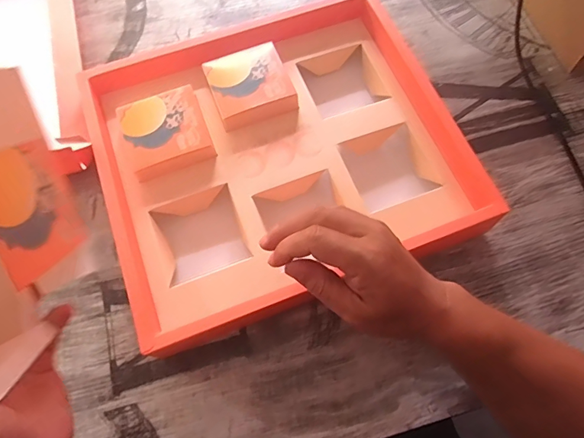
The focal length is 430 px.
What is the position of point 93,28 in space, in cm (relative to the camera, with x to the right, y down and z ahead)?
(-26.9, -25.8, 59.0)

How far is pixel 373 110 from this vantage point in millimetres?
493

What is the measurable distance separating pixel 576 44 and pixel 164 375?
0.60 metres

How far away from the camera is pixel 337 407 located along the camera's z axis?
0.41 meters

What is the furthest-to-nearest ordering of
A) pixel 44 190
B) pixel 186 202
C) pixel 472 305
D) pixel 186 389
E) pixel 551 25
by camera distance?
pixel 551 25 > pixel 186 202 > pixel 186 389 > pixel 472 305 > pixel 44 190

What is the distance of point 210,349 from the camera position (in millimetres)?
430

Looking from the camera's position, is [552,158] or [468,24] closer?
[552,158]

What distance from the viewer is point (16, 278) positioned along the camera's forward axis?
0.910 ft

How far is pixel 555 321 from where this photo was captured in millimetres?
432

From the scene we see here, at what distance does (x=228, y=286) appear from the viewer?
1.422ft

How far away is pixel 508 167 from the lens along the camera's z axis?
1.635 feet

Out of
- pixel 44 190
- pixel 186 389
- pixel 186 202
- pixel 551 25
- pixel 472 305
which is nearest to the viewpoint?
pixel 44 190

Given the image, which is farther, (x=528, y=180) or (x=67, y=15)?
(x=67, y=15)

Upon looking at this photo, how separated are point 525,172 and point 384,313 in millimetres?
298

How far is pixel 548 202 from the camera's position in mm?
484

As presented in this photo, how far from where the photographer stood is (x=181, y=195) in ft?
1.50

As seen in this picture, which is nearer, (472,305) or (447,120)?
(472,305)

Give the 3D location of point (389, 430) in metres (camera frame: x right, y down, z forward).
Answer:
(0.089, 0.194, 0.398)

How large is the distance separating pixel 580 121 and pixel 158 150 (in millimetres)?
492

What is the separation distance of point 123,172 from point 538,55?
1.725 feet

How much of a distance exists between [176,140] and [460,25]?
1.327 ft

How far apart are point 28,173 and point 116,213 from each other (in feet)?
0.43

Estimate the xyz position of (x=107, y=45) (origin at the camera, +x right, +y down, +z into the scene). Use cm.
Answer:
(-24.3, -23.0, 57.8)
